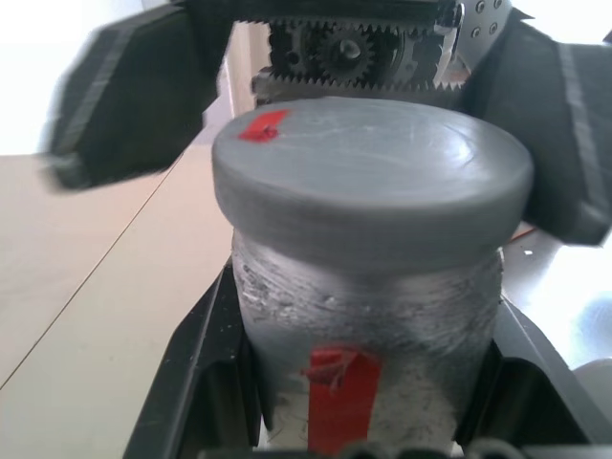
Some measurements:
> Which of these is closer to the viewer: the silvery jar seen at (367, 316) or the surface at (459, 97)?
the silvery jar seen at (367, 316)
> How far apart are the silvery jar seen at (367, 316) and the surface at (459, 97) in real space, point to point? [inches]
2.5 inches
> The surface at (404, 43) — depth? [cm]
8.8 centimetres
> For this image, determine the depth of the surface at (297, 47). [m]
0.091 metres
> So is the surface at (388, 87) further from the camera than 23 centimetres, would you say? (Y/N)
N
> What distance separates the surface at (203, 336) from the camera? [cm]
6.3 centimetres
